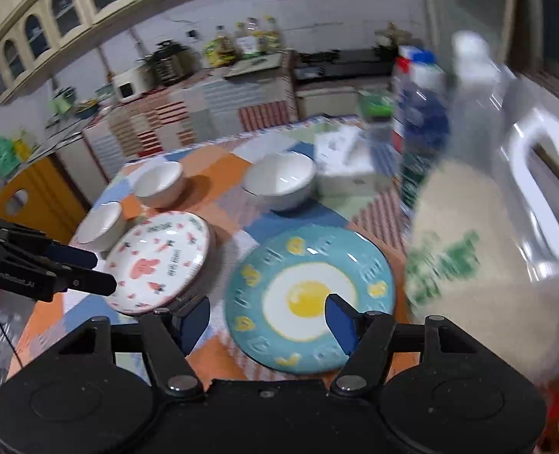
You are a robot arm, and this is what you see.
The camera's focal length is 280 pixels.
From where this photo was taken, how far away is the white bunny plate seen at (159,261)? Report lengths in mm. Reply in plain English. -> The distance between the lens and the white bunny plate seen at (159,261) is 421 mm.
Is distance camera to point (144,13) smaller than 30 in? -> Nope.
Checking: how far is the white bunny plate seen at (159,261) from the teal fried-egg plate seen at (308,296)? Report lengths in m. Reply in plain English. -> The real-world distance between the white bunny plate seen at (159,261) and the teal fried-egg plate seen at (308,296) is approximately 0.243 m.
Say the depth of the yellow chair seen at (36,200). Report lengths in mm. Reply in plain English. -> Seen from the camera, the yellow chair seen at (36,200) lies at a depth of 630 mm.
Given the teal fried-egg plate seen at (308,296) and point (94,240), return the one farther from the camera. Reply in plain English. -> Of the teal fried-egg plate seen at (308,296) and point (94,240), the one sitting further away is point (94,240).
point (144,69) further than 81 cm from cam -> Yep.
